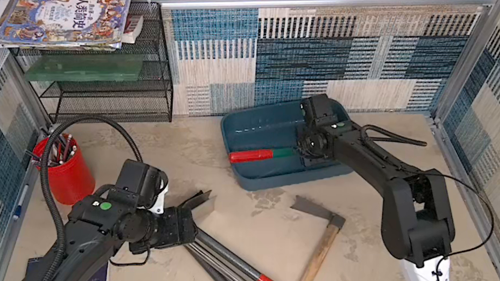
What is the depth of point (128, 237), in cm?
59.3
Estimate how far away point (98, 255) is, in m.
0.53
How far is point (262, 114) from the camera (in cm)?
118.8
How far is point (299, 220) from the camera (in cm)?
102.0
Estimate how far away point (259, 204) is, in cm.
104.4
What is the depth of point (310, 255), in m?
0.95
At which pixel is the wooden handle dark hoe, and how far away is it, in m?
(336, 222), 0.985 m
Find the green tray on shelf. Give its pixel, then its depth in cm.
(46, 67), 101.0 cm
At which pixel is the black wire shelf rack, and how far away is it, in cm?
(69, 102), 121.1 cm
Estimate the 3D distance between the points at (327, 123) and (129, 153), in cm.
56.6
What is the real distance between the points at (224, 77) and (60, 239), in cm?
75.7
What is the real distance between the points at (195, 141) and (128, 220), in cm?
61.2
